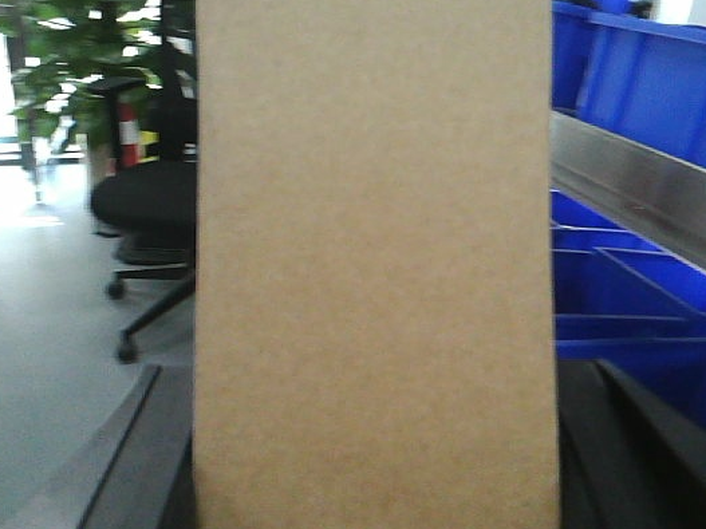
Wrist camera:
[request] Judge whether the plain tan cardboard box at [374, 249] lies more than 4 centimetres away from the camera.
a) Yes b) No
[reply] a
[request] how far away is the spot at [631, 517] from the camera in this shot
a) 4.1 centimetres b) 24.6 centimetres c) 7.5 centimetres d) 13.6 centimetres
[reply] c
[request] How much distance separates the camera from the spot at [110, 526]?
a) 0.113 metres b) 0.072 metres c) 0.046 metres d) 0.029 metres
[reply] b
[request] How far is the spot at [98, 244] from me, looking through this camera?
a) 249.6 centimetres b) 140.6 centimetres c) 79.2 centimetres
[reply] a
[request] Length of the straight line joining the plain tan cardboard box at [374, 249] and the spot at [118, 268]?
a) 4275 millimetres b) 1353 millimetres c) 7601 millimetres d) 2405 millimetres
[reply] d
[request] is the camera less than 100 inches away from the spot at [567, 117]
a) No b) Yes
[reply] b
